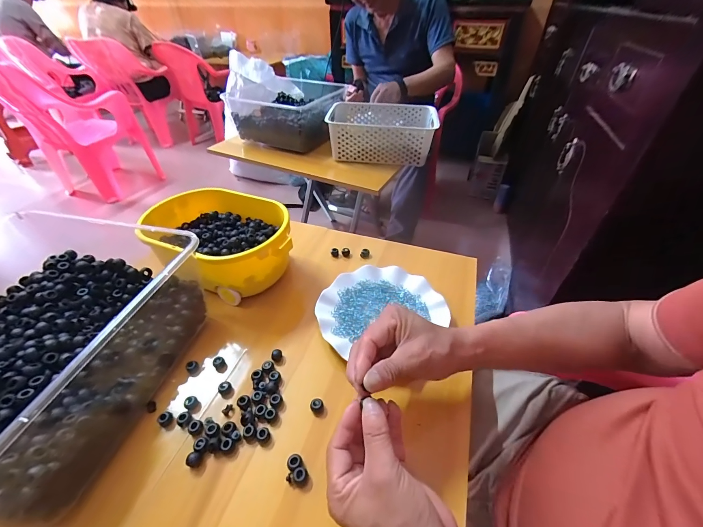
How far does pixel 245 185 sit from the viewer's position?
1.93 metres

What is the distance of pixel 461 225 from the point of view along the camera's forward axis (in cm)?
157.1

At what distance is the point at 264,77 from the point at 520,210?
58.64 inches

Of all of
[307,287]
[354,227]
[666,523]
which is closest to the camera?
[666,523]

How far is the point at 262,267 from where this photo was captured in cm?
45.1

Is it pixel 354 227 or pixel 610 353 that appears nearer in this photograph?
pixel 610 353

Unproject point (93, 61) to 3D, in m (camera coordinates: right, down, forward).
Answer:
(-1.642, -1.287, 1.937)

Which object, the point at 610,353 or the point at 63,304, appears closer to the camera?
the point at 610,353

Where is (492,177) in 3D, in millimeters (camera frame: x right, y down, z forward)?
(758, -463, 1638)

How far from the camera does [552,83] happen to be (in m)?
1.16

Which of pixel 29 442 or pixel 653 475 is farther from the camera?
pixel 29 442

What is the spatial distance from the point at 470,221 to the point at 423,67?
764mm

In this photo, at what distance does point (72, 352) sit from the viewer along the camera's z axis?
1.118 feet

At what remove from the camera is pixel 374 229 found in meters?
1.53

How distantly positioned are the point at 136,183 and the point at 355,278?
7.395ft

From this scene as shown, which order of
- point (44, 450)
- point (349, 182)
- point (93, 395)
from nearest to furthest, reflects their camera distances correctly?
point (44, 450) < point (93, 395) < point (349, 182)

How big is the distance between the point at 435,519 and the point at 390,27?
60.55 inches

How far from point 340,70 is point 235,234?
1.81 m

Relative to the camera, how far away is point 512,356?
340mm

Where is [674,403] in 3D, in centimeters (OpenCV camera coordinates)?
(23.6, 10.2, 22.3)

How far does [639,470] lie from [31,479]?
47.7 cm

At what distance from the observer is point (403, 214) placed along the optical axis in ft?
4.86

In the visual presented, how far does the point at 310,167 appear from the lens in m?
0.85
